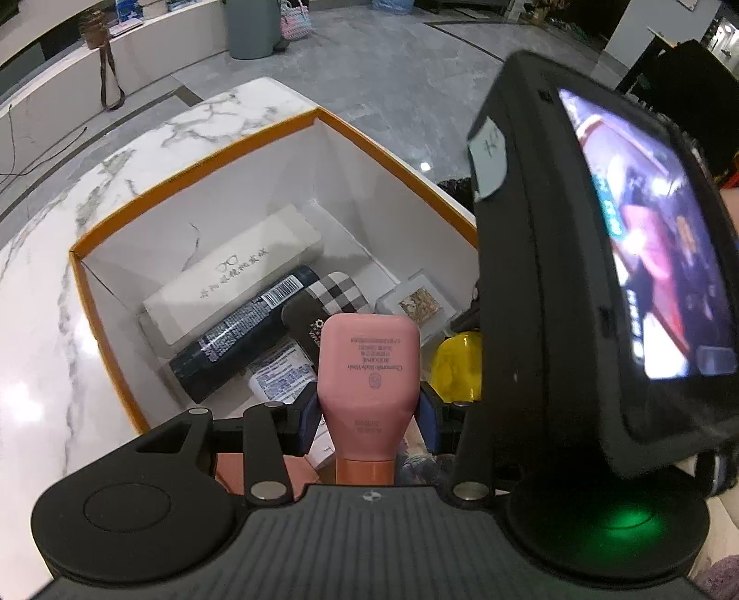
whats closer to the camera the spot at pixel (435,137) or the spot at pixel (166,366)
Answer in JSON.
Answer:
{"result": "spot at pixel (166,366)"}
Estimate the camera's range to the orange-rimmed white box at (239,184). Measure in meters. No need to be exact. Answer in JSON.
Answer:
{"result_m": 0.24}
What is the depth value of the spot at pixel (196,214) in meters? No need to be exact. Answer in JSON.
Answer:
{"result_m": 0.23}
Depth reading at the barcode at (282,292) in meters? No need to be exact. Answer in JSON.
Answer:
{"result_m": 0.24}
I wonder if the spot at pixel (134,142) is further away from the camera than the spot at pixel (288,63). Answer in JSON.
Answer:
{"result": false}
